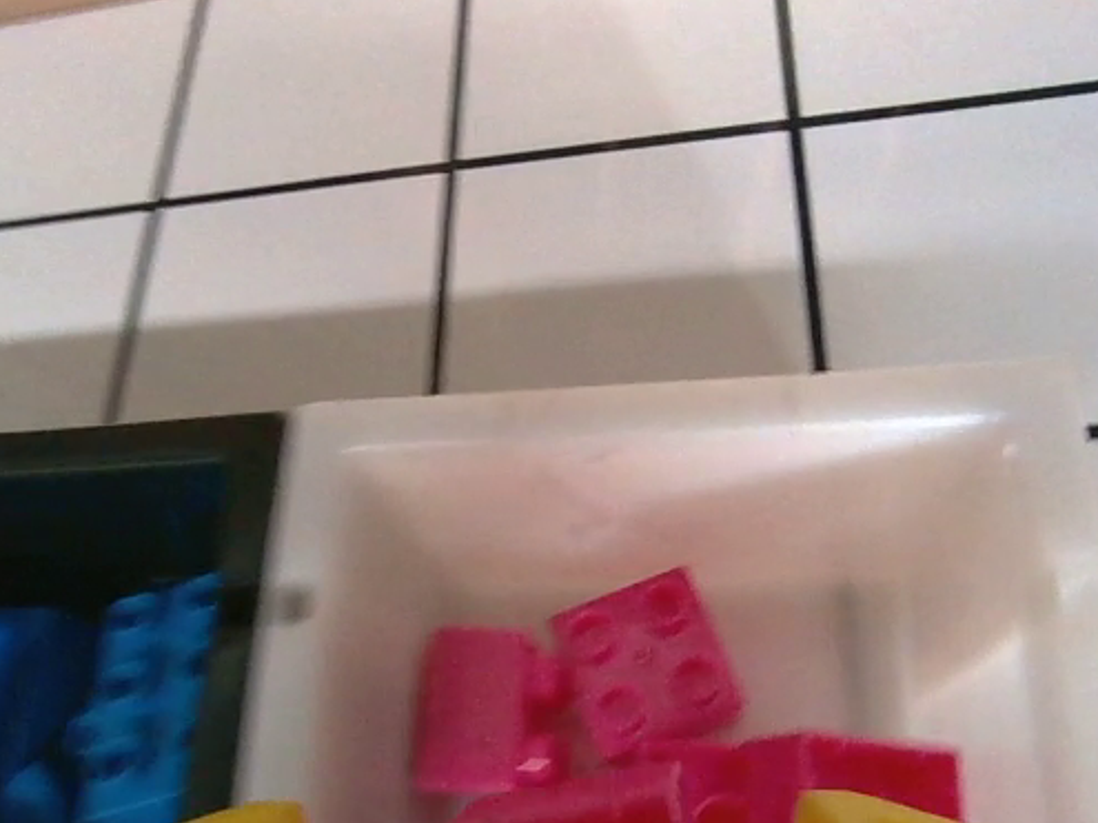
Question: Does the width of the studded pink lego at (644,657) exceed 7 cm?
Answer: No

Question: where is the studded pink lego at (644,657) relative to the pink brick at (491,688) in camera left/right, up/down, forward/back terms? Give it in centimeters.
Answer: 3.1 cm right, then 0.5 cm up, then 0.8 cm forward

